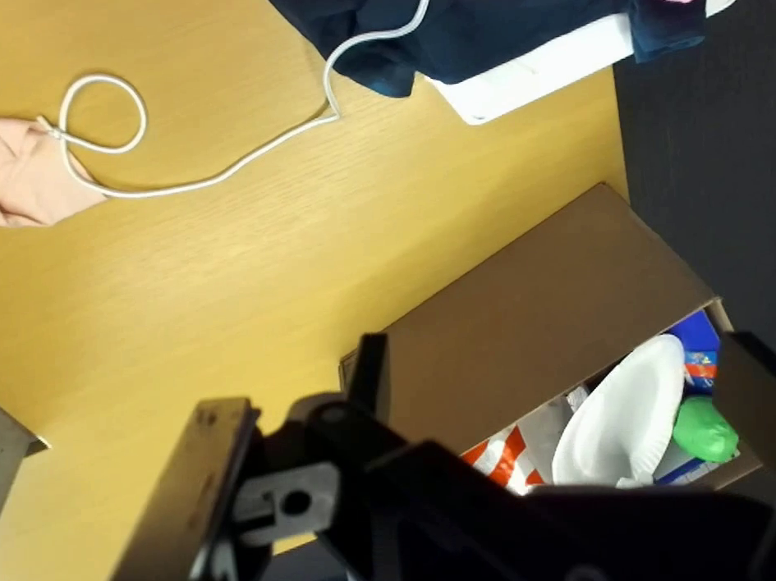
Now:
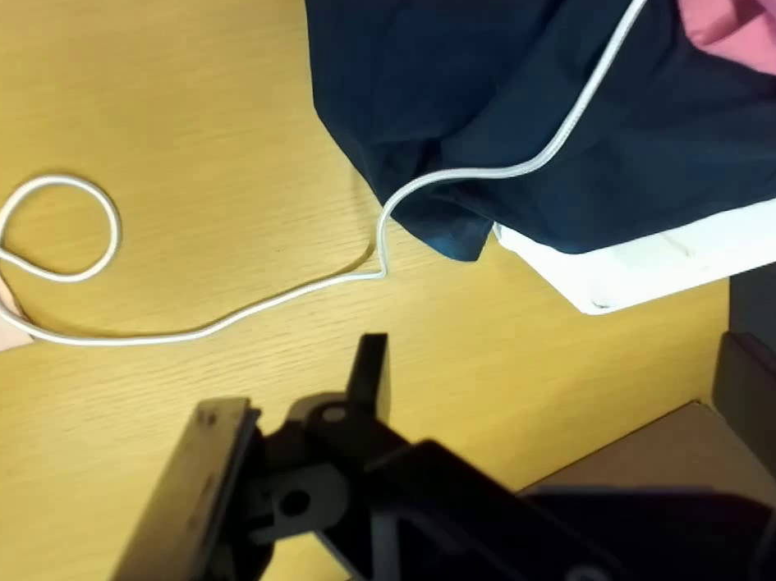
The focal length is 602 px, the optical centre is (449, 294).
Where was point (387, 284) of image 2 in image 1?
[345, 124]
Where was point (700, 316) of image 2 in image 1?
[599, 115]
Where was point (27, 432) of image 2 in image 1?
[117, 264]
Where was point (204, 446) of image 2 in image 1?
on the gripper
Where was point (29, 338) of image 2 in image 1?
[103, 196]
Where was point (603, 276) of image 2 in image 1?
[479, 96]
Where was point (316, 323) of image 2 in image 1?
[300, 160]
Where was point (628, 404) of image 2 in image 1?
[547, 193]
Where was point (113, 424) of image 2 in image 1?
[174, 251]
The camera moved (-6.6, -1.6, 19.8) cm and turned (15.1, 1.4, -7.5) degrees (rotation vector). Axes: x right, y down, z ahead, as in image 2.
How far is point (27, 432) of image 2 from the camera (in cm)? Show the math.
Same point in image 1: (117, 264)
Lens distortion: small
Without the rotation = (117, 264) rotated by (-15.1, -1.4, 7.5) degrees = (90, 379)
Disparity in x = 90 - 27 = 63 px
Pixels from centre = 90 - 449 = -359 px
Depth = (focal length * move right - pixels from centre * move ahead) / disparity = (602 * (-6.6) - (-359) * 19.8) / 63 = (-3973.2 - (-7108.2)) / 63 = 3135 / 63 = 49.8 cm
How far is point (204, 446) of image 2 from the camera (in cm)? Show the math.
Same point in image 1: it moves with the camera, so can't triangulate
Depth: about 10.3 cm
